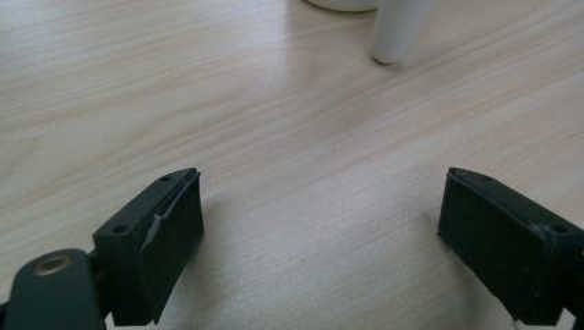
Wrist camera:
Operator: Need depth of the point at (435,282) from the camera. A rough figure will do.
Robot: 10 cm.
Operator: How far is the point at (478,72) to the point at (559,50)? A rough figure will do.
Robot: 5 cm.
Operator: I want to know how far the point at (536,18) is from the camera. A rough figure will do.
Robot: 16 cm.
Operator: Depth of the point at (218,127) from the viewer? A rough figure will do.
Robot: 12 cm.
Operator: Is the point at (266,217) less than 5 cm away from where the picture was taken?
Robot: No.
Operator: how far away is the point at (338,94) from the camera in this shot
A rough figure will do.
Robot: 13 cm.
